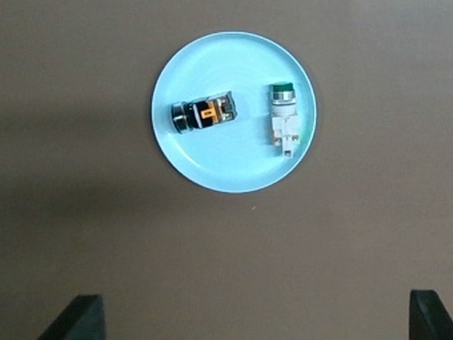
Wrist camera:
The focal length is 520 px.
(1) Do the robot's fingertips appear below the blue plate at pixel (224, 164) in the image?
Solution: yes
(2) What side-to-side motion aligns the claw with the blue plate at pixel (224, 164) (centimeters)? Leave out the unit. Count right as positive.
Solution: -7.1
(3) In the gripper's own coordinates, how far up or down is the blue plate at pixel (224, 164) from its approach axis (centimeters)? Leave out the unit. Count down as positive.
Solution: 4.3
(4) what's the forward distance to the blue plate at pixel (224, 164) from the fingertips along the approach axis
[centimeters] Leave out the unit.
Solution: 44.0
